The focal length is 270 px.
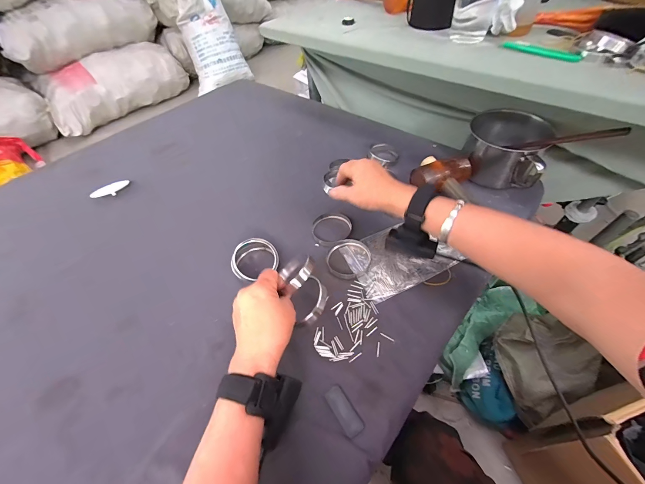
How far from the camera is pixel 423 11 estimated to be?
21.29 inches

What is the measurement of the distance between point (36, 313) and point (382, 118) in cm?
83.3

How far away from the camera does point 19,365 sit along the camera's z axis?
0.37 metres

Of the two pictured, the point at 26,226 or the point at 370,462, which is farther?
the point at 26,226

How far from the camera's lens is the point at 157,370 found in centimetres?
36.9

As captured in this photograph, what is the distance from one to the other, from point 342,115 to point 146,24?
1.88 metres

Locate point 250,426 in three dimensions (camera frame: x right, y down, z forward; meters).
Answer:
(-0.065, 0.166, 0.248)

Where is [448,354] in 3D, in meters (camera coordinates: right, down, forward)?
(0.294, 0.262, 0.642)

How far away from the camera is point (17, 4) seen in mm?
1412

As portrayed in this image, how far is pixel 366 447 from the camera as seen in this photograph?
30.0cm

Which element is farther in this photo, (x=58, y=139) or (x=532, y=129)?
(x=58, y=139)

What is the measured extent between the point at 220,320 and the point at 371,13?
0.74 m

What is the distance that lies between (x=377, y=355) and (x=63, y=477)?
1.243ft

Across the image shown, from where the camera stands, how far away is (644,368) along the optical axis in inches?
7.45

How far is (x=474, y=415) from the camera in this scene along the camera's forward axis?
0.69 metres

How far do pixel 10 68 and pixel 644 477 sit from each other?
120.60 inches

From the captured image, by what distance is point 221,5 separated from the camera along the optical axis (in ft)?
5.93

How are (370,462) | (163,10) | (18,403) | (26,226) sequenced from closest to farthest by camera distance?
(370,462) < (18,403) < (26,226) < (163,10)

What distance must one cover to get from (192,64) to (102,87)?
22.54 inches

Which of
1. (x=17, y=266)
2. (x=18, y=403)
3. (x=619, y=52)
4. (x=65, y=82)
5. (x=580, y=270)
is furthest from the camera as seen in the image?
(x=65, y=82)

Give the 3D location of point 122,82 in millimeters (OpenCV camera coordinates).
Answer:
(-1264, -1007, 1740)

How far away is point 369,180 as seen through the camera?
391mm

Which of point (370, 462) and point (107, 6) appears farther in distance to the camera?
point (107, 6)
